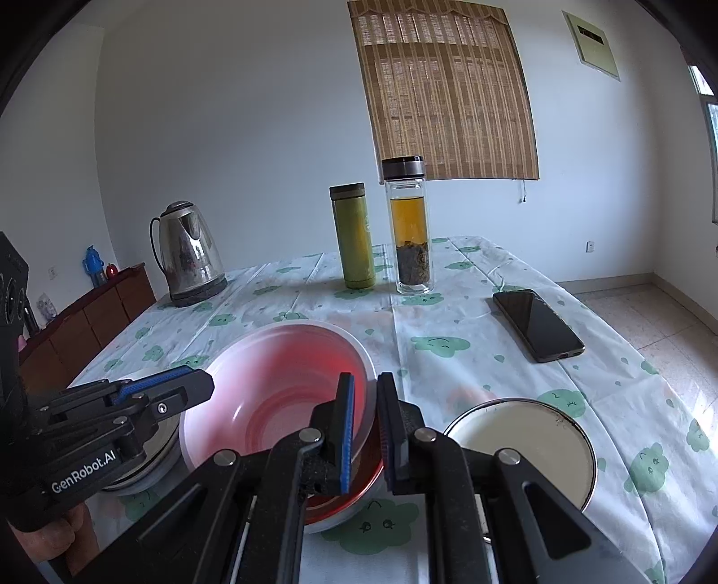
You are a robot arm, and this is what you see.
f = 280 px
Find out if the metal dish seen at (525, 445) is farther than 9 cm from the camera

yes

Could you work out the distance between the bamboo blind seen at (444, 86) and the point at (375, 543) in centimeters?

206.8

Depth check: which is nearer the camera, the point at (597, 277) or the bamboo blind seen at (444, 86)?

bamboo blind seen at (444, 86)

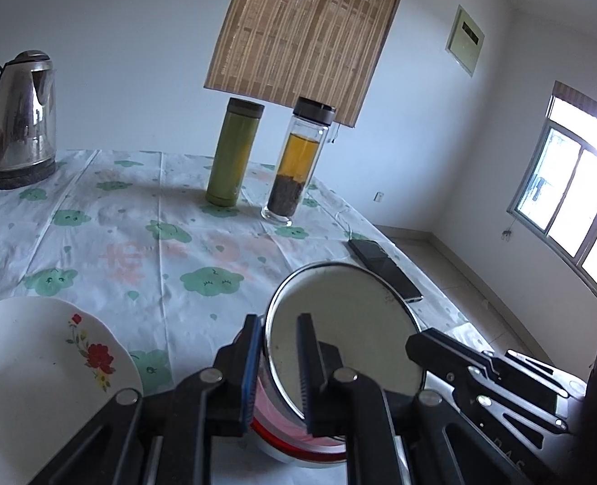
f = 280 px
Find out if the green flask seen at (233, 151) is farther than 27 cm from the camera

yes

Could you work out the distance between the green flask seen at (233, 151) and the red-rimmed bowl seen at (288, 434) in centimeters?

40.6

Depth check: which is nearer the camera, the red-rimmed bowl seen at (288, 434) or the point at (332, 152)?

red-rimmed bowl seen at (288, 434)

